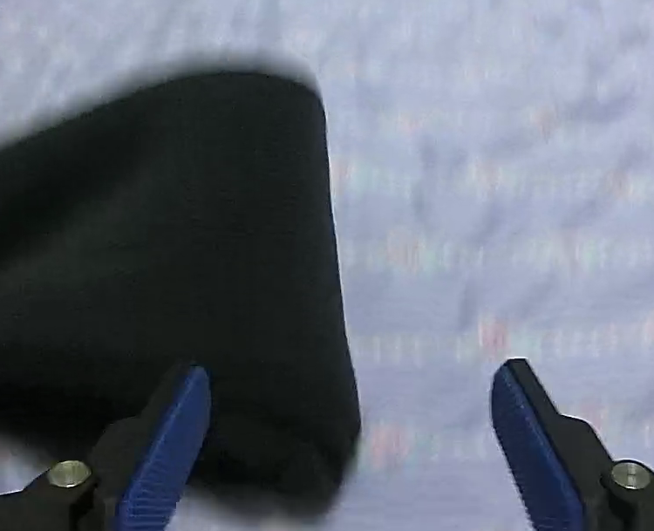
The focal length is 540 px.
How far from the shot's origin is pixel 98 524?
71mm

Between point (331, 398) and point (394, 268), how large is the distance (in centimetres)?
9.7

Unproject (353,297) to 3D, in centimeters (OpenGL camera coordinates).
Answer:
(1.3, -1.6, -27.2)

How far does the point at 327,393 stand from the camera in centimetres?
20.1

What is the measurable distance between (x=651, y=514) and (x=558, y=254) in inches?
8.76

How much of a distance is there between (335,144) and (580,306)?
0.180 metres

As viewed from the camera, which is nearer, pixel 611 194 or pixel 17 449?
pixel 17 449

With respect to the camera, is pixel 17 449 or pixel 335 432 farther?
pixel 17 449

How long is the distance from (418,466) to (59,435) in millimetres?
180

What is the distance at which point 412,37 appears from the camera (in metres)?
0.396

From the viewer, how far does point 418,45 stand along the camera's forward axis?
1.274ft

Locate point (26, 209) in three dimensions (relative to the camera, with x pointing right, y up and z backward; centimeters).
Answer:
(-14.2, 2.4, -22.5)

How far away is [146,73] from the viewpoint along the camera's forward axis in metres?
0.417

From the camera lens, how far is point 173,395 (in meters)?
0.103

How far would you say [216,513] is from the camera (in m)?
0.218

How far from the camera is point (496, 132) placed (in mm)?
326

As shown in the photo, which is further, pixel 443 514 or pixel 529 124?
pixel 529 124

